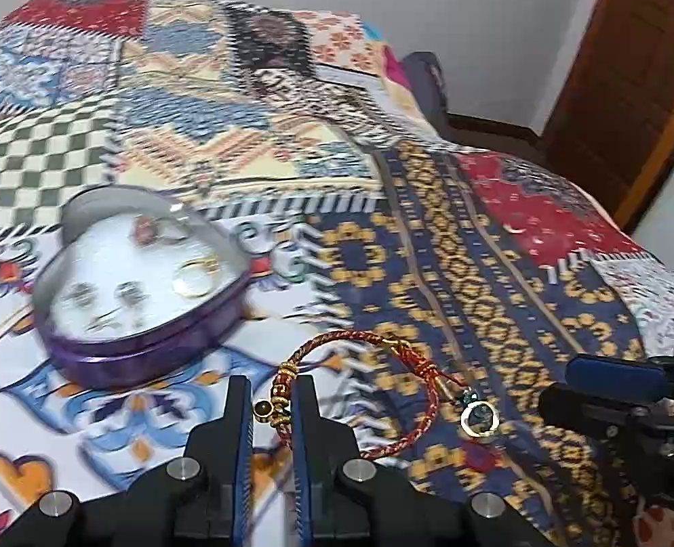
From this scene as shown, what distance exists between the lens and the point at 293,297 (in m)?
0.22

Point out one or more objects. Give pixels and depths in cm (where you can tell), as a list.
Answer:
- heart-shaped tin (144, 289): 16.8 cm
- patchwork quilt (246, 72): 55.7 cm
- wooden door (653, 25)

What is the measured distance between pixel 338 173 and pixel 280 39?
1.620 feet

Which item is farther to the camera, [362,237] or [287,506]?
[362,237]

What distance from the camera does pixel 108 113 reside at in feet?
0.82

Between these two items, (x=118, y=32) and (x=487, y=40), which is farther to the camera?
(x=487, y=40)

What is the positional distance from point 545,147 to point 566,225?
2.06 meters

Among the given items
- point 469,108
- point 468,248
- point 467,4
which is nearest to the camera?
point 468,248

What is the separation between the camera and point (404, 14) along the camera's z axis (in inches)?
55.49

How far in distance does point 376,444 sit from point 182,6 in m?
0.74

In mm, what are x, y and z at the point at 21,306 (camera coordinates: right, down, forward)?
(-151, 15, 158)

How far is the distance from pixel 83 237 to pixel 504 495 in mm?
241

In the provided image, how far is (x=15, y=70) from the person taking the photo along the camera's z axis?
37.4 centimetres

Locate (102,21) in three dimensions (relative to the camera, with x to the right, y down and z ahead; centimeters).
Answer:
(-35.2, -41.0, 49.3)

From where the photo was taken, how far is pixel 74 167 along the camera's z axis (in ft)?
0.72

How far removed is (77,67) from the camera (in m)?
0.45

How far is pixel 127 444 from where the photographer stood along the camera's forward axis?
0.439ft

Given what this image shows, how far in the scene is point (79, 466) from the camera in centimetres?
11.9
